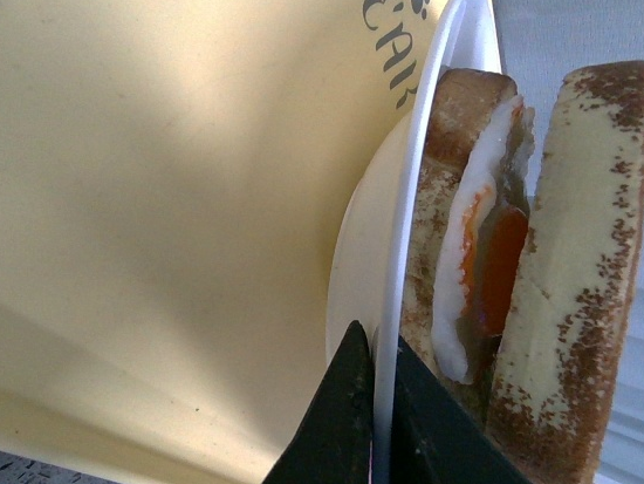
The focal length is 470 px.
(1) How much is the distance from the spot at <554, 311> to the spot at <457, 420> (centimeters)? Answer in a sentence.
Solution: The direct distance between the spot at <554, 311> and the spot at <457, 420> works out to 3.9 cm.
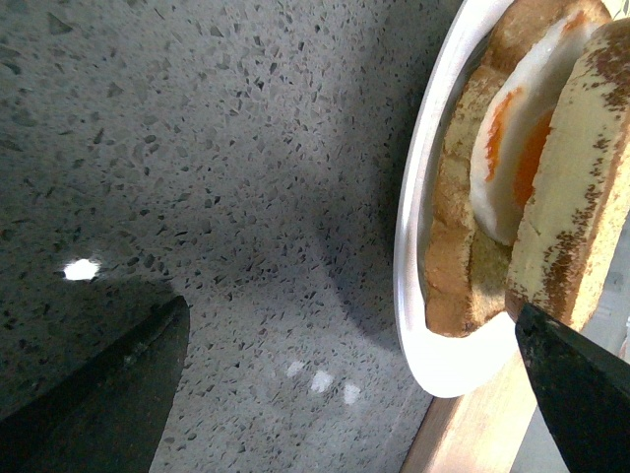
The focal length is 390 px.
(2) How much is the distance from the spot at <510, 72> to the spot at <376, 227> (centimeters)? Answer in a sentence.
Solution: The direct distance between the spot at <510, 72> and the spot at <376, 227> works out to 6.8 cm.
